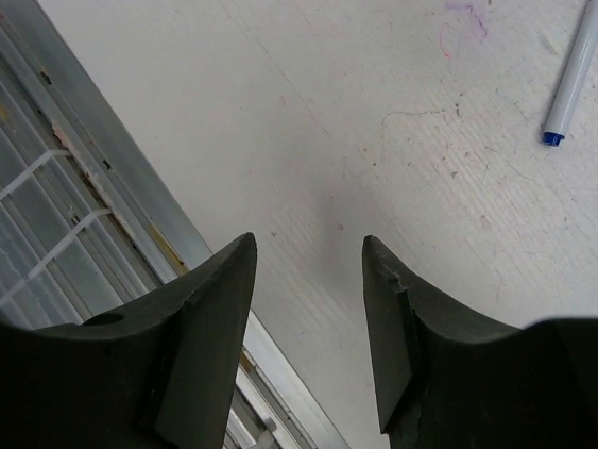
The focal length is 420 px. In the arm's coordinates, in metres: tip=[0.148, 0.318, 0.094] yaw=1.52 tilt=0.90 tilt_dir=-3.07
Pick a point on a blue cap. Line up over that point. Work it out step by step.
Blue cap: at (552, 139)
Going straight down, the gripper lands at: (336, 231)
Gap right in the image ~ 0.108 m
Gap up in the image ~ 0.048 m
Image right, in the arm's axes = (cos(yaw), sin(yaw)) = (cos(1.52), sin(1.52)) = (0.051, 0.999)
Image up, in the arm's axes = (-sin(yaw), cos(yaw)) = (-0.999, 0.051)
Move = gap right * image right + gap up * image up = 0.108 * (0.051, 0.999) + 0.048 * (-0.999, 0.051) = (-0.042, 0.110) m
New position = tip + move = (0.148, 0.318) + (-0.042, 0.110) = (0.106, 0.428) m
Distance to move = sqrt((-0.042)**2 + 0.110**2) = 0.118 m
Already lined up (within 0.02 m)? 0.118 >= 0.02, so no
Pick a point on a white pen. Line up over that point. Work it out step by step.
White pen: at (595, 13)
Going straight down, the gripper lands at: (336, 231)
Gap right in the image ~ 0.128 m
Gap up in the image ~ 0.110 m
Image right, in the arm's axes = (cos(yaw), sin(yaw)) = (cos(1.52), sin(1.52)) = (0.051, 0.999)
Image up, in the arm's axes = (-sin(yaw), cos(yaw)) = (-0.999, 0.051)
Move = gap right * image right + gap up * image up = 0.128 * (0.051, 0.999) + 0.110 * (-0.999, 0.051) = (-0.103, 0.133) m
New position = tip + move = (0.148, 0.318) + (-0.103, 0.133) = (0.045, 0.451) m
Distance to move = sqrt((-0.103)**2 + 0.133**2) = 0.168 m
Already lined up (within 0.02 m)? 0.168 >= 0.02, so no
